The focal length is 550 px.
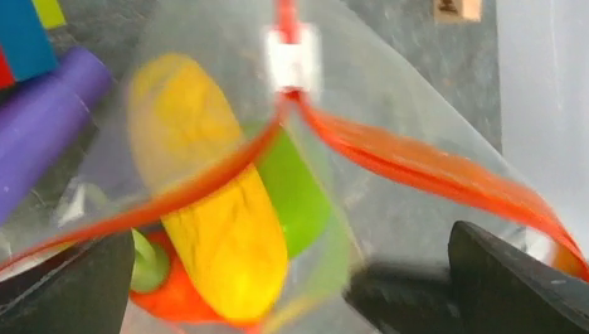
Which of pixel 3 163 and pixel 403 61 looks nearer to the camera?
pixel 3 163

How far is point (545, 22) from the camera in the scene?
55.3cm

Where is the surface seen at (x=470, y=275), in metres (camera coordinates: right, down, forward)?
(0.042, 0.026, 0.130)

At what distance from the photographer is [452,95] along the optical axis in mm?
502

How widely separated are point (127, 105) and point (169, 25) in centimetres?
5.1

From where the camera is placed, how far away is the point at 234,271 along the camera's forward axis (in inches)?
8.73

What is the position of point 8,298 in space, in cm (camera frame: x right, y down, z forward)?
(-4.9, 2.2, 9.2)

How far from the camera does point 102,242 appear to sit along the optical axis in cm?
12.6

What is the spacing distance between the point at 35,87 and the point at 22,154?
0.030 meters

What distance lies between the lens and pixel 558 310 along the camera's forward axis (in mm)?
87

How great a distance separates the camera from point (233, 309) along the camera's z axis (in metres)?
0.223

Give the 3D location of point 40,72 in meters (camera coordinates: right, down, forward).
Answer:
(-0.104, -0.039, 0.223)

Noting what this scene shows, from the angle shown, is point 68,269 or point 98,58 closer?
point 68,269

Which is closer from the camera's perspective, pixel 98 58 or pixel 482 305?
pixel 482 305

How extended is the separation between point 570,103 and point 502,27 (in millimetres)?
107

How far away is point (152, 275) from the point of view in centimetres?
23.1

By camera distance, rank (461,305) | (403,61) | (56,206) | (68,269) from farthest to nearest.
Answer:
1. (403,61)
2. (56,206)
3. (461,305)
4. (68,269)

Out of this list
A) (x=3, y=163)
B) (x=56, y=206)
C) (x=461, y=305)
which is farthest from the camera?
(x=56, y=206)

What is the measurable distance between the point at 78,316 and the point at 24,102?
148 millimetres

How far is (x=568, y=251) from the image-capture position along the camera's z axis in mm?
136

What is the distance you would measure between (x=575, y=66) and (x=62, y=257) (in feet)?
1.836

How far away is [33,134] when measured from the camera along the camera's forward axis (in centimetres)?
22.7

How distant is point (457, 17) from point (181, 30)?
25.9 centimetres
